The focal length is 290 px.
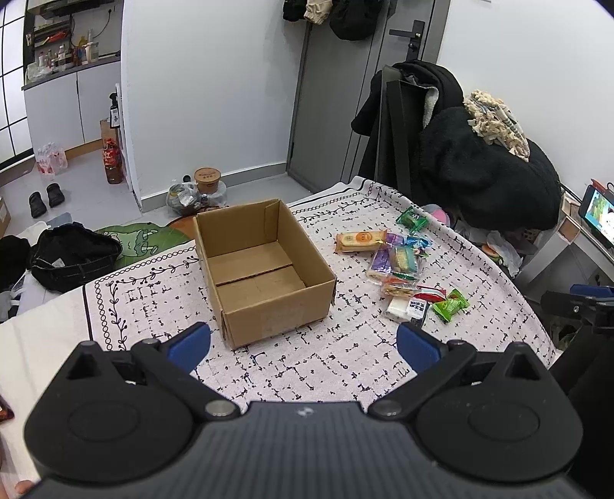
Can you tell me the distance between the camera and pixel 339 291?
0.481m

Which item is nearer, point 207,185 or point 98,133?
point 207,185

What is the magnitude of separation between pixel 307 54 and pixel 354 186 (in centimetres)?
105.9

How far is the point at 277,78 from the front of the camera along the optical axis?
132.5 cm

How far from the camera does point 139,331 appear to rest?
366 mm

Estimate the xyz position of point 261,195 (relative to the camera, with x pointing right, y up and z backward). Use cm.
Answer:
(-23.8, 34.1, -156.3)

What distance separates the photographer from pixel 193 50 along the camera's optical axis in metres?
0.975

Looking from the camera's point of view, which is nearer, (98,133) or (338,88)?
(338,88)

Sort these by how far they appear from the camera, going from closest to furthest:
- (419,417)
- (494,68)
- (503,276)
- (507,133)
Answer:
(419,417), (503,276), (507,133), (494,68)

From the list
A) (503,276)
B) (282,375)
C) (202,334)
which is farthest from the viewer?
(503,276)

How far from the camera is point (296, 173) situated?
1.718m

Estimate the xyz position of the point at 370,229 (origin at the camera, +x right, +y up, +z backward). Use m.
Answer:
(0.146, 0.059, -0.617)

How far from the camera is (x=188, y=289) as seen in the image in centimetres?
44.3

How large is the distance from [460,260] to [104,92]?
2.514 metres

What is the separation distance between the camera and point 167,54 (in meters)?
0.916

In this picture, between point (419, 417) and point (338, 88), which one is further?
point (338, 88)

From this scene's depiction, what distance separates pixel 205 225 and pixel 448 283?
461 millimetres

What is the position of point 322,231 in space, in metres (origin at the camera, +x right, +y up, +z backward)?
(0.037, 0.051, -0.585)

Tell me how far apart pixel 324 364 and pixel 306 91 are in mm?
1478

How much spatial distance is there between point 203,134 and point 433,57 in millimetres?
1124

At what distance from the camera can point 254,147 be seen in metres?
1.536

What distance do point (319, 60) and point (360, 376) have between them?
1.473 metres

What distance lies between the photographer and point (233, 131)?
1.396 m
